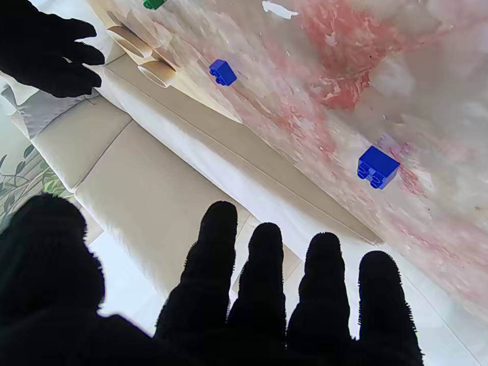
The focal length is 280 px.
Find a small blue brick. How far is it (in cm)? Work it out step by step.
Pixel: (377, 165)
Endpoints: (368, 180), (385, 154)
Size in the image = sqrt((385 - 368)**2 + (180 - 154)**2) = 31 px
Actual size ~ 2.8 cm
Depth = focal length * actual size / size in the image = 280 * 2.8 / 31 = 25.3 cm
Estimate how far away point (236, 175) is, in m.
0.540
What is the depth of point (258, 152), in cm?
54.9
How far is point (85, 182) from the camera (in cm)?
65.3
